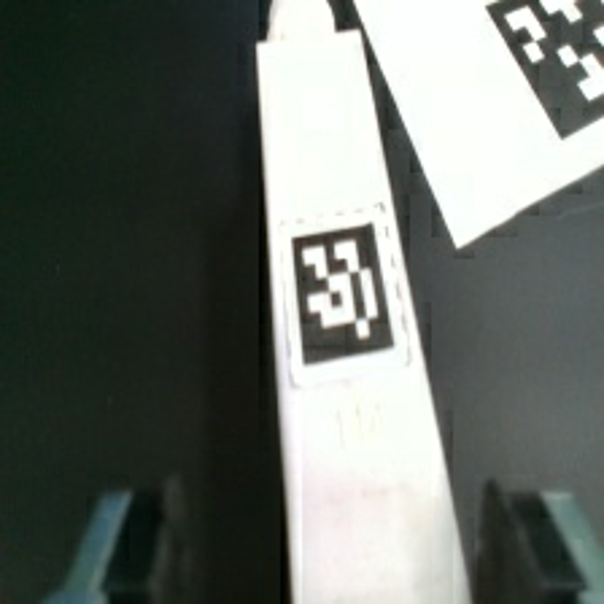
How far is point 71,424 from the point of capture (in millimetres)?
116

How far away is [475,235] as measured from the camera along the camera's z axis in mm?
138

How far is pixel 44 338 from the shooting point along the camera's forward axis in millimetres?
125

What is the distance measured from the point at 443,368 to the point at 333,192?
46 millimetres

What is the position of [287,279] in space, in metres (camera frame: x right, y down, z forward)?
(-0.004, -0.002, 0.096)

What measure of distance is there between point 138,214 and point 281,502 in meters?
0.073

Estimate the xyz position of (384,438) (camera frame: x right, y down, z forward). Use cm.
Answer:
(1.5, 1.6, 8.3)

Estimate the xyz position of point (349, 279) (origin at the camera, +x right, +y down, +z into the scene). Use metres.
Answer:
(0.010, -0.002, 0.095)

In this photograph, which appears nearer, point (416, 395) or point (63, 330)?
point (416, 395)

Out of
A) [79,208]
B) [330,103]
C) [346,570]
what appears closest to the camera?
[346,570]

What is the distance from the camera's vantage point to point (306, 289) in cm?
9.4

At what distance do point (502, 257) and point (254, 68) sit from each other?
97 mm

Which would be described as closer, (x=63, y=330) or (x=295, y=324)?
(x=295, y=324)

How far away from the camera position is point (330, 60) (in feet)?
0.392

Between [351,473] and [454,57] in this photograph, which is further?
[454,57]

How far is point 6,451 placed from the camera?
0.113 m

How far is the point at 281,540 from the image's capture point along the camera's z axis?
0.106 m

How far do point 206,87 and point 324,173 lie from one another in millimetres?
75

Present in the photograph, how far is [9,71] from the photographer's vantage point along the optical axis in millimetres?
163

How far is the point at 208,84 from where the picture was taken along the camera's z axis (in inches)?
6.37

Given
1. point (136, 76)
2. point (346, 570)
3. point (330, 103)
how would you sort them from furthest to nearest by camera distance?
point (136, 76) → point (330, 103) → point (346, 570)

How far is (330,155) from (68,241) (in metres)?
0.087

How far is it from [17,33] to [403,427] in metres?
0.177
